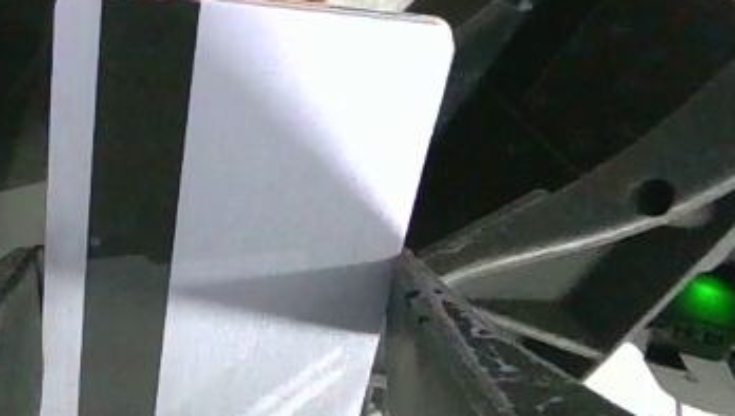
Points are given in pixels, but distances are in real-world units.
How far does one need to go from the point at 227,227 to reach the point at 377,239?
0.077 ft

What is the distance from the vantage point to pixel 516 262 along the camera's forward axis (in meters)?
0.185

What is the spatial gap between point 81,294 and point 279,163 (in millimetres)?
38

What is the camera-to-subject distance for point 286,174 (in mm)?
135

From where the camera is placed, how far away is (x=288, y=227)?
14.0cm

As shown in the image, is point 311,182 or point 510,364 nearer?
point 510,364

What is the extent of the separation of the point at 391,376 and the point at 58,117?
0.062 meters

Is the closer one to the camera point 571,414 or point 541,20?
point 571,414

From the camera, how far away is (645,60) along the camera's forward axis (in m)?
0.219

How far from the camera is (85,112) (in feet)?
0.408

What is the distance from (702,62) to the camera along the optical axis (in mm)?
212

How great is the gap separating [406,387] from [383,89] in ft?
0.136

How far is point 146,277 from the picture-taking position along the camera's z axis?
140 mm

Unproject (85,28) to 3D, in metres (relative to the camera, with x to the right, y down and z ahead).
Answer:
(-0.038, -0.024, 0.118)

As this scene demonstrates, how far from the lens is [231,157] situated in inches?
5.20

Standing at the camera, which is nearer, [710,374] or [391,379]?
[391,379]

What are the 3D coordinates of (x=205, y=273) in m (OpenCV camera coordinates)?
(-0.026, 0.010, 0.142)

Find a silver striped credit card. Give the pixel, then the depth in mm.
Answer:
(275,224), 139 mm
